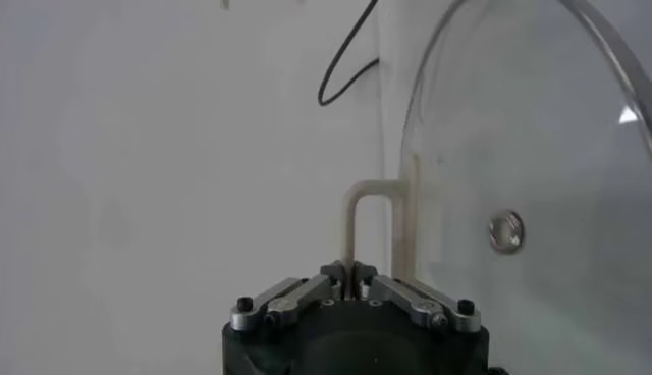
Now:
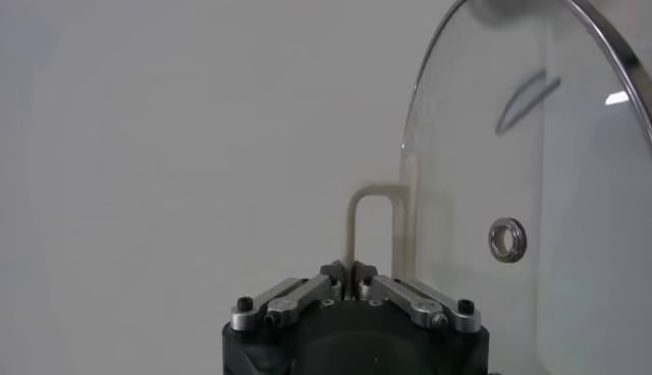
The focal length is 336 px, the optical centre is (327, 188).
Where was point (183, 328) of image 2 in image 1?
[50, 300]
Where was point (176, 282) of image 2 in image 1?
[43, 255]
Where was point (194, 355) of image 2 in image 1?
[60, 327]
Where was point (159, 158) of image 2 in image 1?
[27, 137]
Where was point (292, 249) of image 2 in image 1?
[155, 216]
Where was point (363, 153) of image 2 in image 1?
[217, 125]
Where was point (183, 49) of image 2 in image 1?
[51, 38]
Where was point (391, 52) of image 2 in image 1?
[240, 37]
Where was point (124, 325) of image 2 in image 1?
out of view
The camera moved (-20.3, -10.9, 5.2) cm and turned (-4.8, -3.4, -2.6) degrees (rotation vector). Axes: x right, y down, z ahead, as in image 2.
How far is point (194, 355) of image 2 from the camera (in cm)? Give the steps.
Match in image 1: (60, 327)
Lens distortion: small
Without the rotation = (60, 327) rotated by (4.8, 3.4, 2.6) degrees = (93, 279)
Disparity in x = 93 - 194 = -101 px
Pixels from centre = 93 - 327 = -234 px
Depth = (focal length * move right - pixels from centre * move ahead) / disparity = (336 * (-20.3) - (-234) * 5.2) / (-101) = (-6820.8 - (-1216.8)) / (-101) = -5604 / (-101) = 55.5 cm
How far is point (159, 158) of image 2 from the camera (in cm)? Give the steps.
Match in image 1: (27, 137)
Lens distortion: small
Without the rotation = (27, 137) rotated by (4.8, 3.4, 2.6) degrees = (59, 98)
Disparity in x = 59 - 159 = -100 px
Pixels from centre = 59 - 327 = -268 px
Depth = (focal length * move right - pixels from centre * move ahead) / disparity = (336 * (-20.3) - (-268) * 5.2) / (-100) = (-6820.8 - (-1393.6)) / (-100) = -5427.2 / (-100) = 54.3 cm
